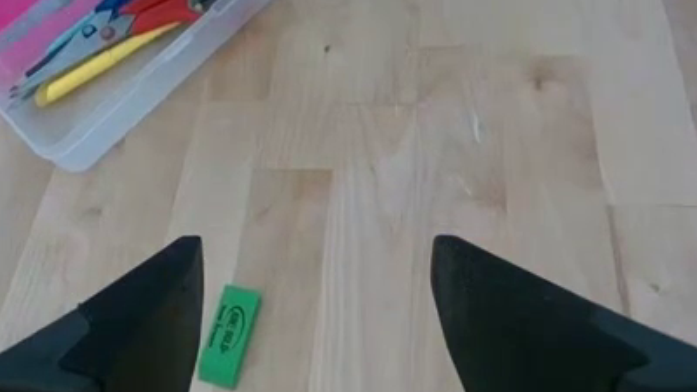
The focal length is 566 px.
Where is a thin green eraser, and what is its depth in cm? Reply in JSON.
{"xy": [227, 335], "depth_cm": 28.5}
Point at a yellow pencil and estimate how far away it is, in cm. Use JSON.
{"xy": [107, 59], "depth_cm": 40.0}
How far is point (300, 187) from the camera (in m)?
0.326
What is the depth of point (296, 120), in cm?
35.1
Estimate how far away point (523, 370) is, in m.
0.075
